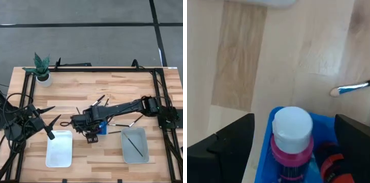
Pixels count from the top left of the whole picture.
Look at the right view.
<question>From this vantage point, how far off is the white-capped bottle @ [291, 140]?
a: 0.107 m b: 0.069 m</question>
<answer>a</answer>
<question>How far laterally do the gripper fingers have to travel to be aligned with the white-capped bottle @ [291, 140]? (in m)</question>
<answer>left 0.003 m</answer>
<question>Would you say the end effector should go up or down, in its camera view, to point directly at the white-capped bottle @ [291, 140]?
a: down b: up</question>
<answer>a</answer>
